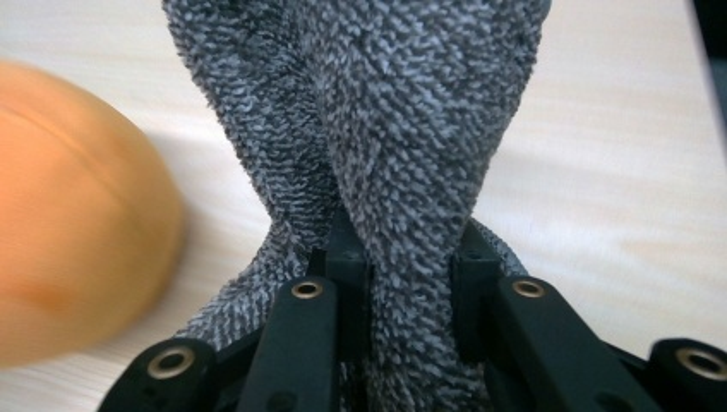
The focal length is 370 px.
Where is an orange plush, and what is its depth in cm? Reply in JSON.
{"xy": [91, 213], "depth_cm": 13.0}
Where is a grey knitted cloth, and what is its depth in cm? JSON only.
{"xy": [364, 90], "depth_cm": 6.8}
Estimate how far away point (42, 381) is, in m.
0.16
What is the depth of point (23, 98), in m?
0.13
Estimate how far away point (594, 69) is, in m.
0.23
